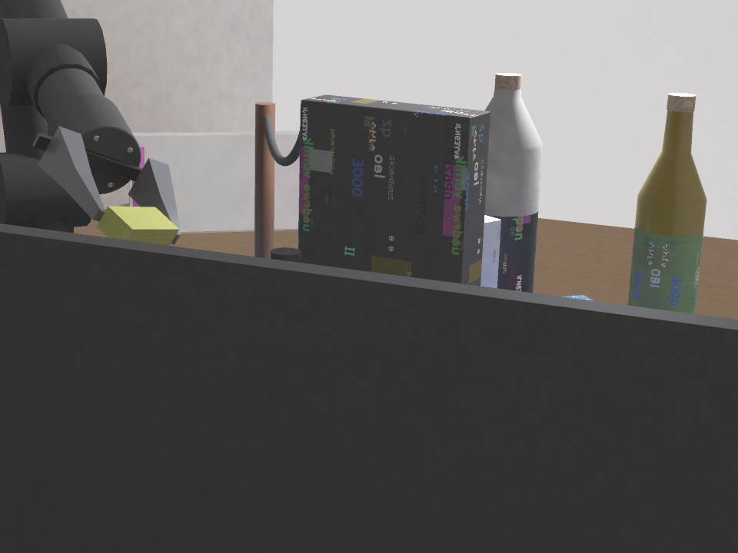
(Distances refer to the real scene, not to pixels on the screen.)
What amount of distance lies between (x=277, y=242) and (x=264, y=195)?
12.129 feet

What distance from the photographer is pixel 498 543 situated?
2.605ft

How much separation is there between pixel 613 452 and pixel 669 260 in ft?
2.312

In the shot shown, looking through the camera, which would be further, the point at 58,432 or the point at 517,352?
the point at 58,432

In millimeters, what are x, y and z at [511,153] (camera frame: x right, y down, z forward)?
(160, -139, 1438)

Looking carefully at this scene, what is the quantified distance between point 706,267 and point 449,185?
4.136m

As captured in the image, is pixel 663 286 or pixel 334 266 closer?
pixel 334 266

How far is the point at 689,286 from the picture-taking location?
56.49 inches

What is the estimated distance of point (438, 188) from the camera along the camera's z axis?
1.265 metres

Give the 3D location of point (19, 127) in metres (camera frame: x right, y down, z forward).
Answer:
(-0.371, -0.158, 1.358)

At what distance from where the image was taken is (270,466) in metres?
0.840

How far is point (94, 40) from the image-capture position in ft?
4.081

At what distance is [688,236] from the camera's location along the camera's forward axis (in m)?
1.415

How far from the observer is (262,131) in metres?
1.662

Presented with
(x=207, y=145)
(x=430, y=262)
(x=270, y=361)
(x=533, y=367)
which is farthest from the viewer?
(x=207, y=145)

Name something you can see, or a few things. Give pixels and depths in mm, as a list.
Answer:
- bottle [669,220]: 1409 mm

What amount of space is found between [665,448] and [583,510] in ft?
0.214

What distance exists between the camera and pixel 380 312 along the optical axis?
0.784m
